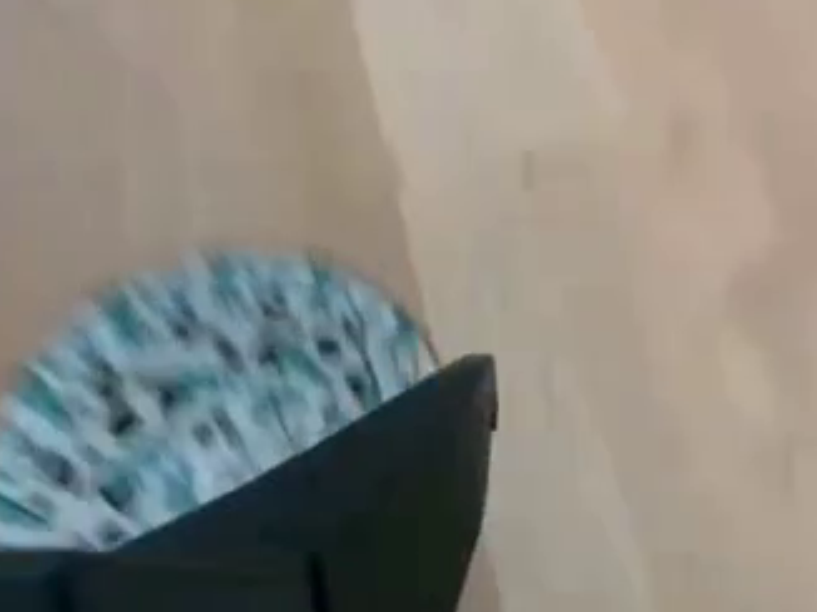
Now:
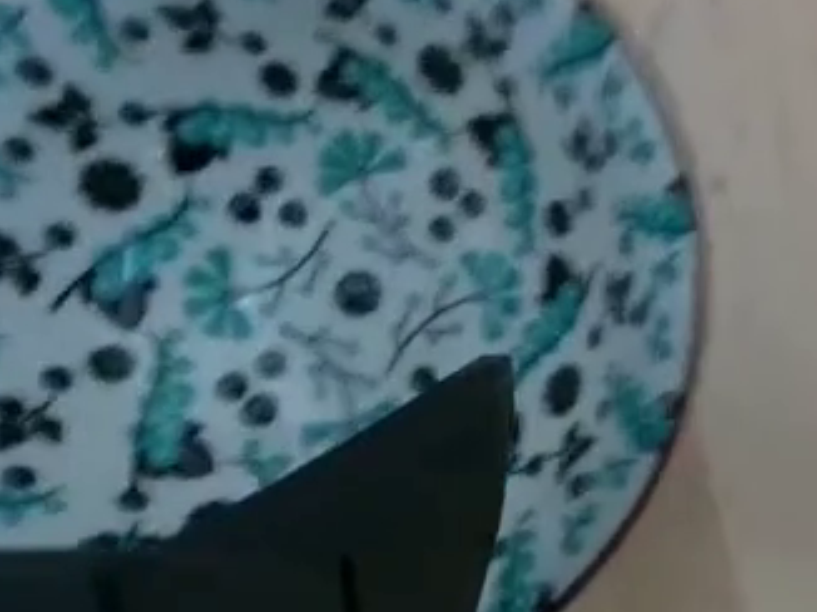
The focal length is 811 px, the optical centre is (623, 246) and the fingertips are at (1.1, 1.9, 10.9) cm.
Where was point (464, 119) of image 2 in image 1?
[344, 373]
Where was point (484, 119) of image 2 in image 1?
[355, 373]
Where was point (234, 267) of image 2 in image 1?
[192, 472]
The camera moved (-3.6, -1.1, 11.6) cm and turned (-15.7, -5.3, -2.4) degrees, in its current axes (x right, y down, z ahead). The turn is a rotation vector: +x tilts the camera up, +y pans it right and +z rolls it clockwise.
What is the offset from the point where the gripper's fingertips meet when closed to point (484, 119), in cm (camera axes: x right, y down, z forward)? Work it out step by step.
Same point in image 1: (355, 373)
Lens distortion: small
Corrected for the turn = (355, 373) rotated by (15.7, 5.3, 2.4) degrees = (437, 139)
Disparity in x = 437 - 484 = -47 px
Pixels from centre = 437 - 623 = -186 px
Depth = (focal length * move right - pixels from centre * move ahead) / disparity = (811 * (-3.6) - (-186) * 11.6) / (-47) = (-2919.6 - (-2157.6)) / (-47) = -762 / (-47) = 16.2 cm
Right of the camera = (x - centre x) * depth / focal length = (484 - 623) * 16.2 / 811 = -2.8 cm
Down from the camera = (y - centre y) * depth / focal length = (119 - 246) * 16.2 / 811 = -2.5 cm
From the fingertips = (right, down, depth) - fingertips = (-2.8, -2.5, 16.2) - (1.1, 1.9, 10.9) = (-3.9, -4.4, 5.3) cm
Would the fingertips close on that exact spot? no
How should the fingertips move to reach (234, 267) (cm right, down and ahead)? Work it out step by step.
Same point in image 1: (192, 472)
Lens distortion: small
Corrected for the turn = (192, 472) rotated by (15.7, 5.3, 2.4) degrees = (293, 224)
Disparity in x = 293 - 234 = 59 px
Pixels from centre = 293 - 623 = -330 px
Depth = (focal length * move right - pixels from centre * move ahead) / disparity = (811 * (-3.6) - (-330) * 11.6) / 59 = (-2919.6 - (-3828)) / 59 = 908.4 / 59 = 15.4 cm
Right of the camera = (x - centre x) * depth / focal length = (234 - 623) * 15.4 / 811 = -7.4 cm
Down from the camera = (y - centre y) * depth / focal length = (267 - 246) * 15.4 / 811 = 0.4 cm
From the fingertips = (right, down, depth) - fingertips = (-7.4, 0.4, 15.4) - (1.1, 1.9, 10.9) = (-8.5, -1.5, 4.5) cm
Would the fingertips close on that exact spot? no
